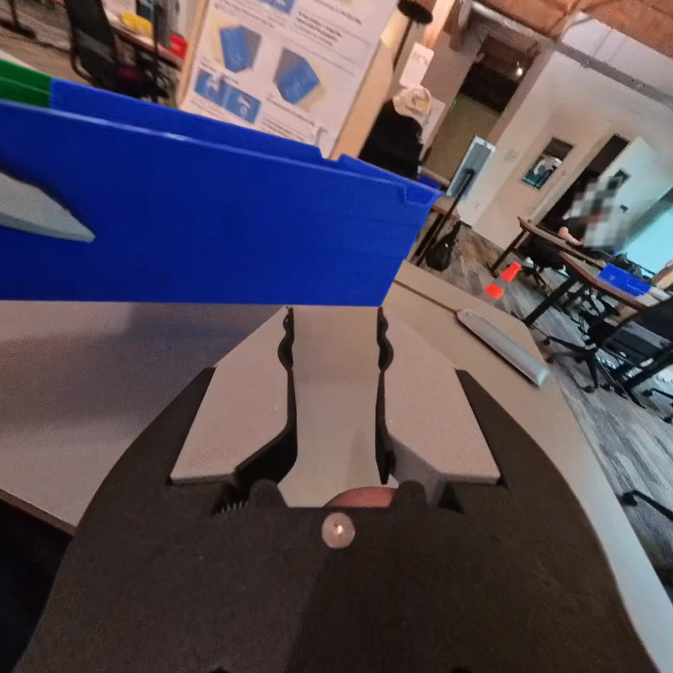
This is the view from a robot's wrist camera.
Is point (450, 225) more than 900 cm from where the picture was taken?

No.

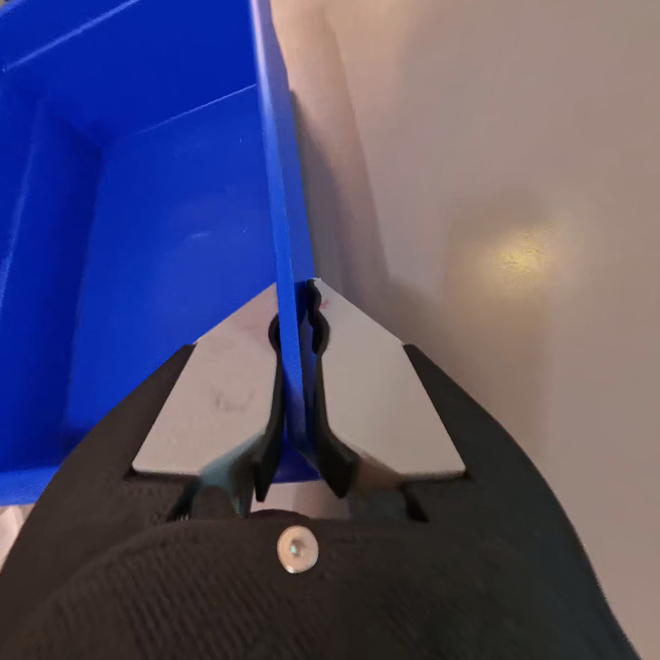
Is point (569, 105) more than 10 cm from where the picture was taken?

Yes.

